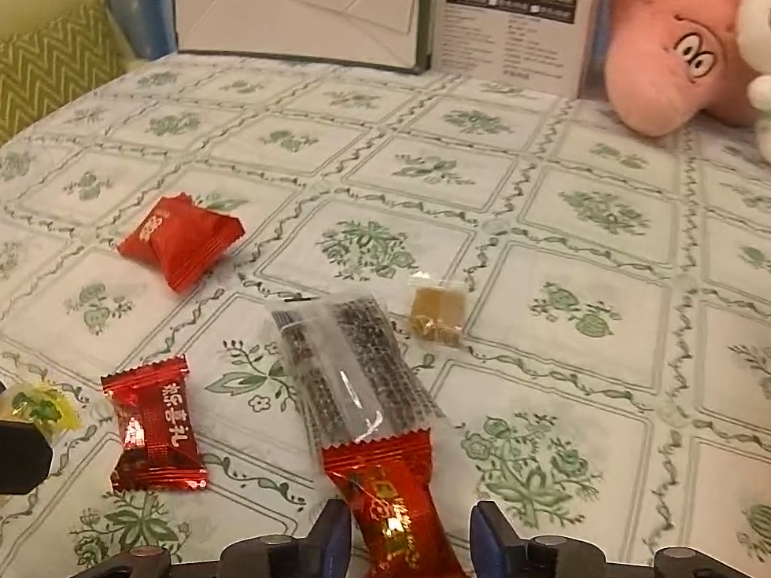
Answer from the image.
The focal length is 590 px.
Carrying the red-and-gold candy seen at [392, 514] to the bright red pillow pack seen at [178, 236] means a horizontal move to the left in the frame.
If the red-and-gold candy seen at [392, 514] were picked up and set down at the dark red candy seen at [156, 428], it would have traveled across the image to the left.
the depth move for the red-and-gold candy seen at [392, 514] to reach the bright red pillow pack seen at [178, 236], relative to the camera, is farther
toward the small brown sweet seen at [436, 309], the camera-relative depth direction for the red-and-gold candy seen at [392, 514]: farther
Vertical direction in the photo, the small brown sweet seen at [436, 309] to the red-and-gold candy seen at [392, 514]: down.
